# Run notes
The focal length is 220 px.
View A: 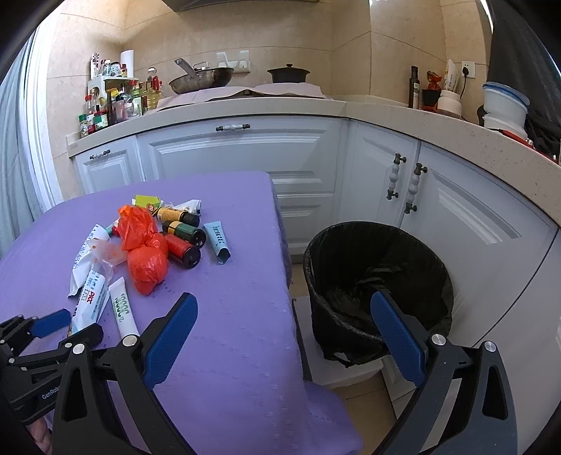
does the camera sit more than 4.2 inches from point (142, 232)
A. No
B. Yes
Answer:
B. Yes
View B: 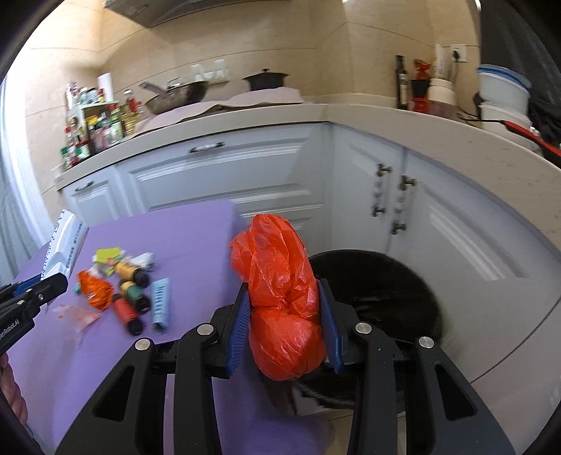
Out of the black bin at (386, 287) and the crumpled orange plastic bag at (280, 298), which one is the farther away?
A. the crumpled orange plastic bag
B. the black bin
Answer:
B. the black bin
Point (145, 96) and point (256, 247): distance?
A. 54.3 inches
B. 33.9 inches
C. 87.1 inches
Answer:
A. 54.3 inches
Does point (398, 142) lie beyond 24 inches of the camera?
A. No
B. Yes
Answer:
A. No
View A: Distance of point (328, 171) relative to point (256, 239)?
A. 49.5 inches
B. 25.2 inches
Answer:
B. 25.2 inches
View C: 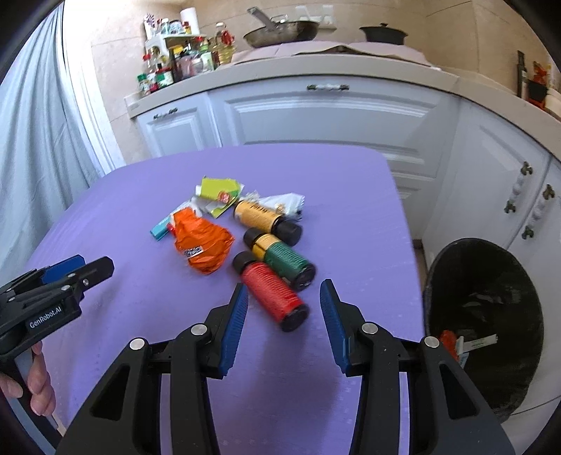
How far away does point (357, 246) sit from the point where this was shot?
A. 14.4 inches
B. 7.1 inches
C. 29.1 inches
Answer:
B. 7.1 inches
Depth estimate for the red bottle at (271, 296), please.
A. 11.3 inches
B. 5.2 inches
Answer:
B. 5.2 inches
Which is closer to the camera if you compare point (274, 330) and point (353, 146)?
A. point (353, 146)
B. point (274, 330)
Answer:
B. point (274, 330)
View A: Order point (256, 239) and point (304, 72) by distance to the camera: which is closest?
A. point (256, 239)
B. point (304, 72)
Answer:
A. point (256, 239)
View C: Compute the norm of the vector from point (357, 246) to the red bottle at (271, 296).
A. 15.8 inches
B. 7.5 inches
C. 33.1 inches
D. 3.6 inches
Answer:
D. 3.6 inches
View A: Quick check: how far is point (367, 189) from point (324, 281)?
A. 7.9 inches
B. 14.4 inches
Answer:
B. 14.4 inches
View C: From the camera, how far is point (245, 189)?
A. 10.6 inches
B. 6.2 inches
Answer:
A. 10.6 inches
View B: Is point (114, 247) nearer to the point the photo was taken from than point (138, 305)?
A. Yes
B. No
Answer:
B. No
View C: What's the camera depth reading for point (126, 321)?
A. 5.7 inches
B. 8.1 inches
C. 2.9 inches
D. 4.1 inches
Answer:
A. 5.7 inches
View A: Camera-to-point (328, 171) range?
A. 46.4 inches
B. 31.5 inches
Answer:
B. 31.5 inches
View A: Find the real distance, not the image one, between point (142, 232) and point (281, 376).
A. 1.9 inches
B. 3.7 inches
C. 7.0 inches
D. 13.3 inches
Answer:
C. 7.0 inches
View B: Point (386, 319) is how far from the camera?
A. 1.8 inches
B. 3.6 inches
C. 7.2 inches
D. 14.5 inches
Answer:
D. 14.5 inches
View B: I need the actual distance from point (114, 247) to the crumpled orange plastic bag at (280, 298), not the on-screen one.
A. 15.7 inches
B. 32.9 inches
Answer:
A. 15.7 inches
